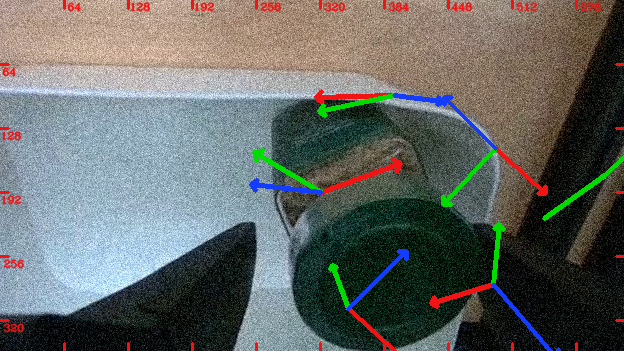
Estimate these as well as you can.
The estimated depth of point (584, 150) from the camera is 18.3 cm.
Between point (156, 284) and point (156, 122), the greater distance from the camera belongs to point (156, 122).
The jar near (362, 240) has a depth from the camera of 8.5 cm.
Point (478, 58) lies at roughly 17.7 cm from the camera.
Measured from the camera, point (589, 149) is 18.1 cm away.
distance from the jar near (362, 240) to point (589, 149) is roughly 15.8 cm
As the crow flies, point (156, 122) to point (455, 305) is 14.8 cm.
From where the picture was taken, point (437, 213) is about 8.6 cm away.
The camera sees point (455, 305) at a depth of 9.5 cm.
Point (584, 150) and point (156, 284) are 19.9 cm apart.
